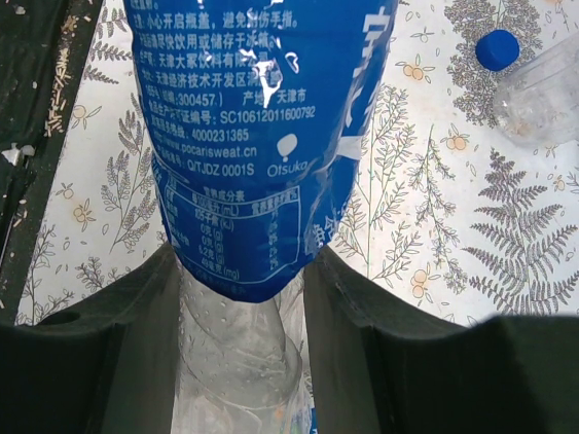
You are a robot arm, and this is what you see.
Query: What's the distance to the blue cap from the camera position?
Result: 30.8 centimeters
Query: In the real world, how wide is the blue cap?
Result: 3.2 centimeters
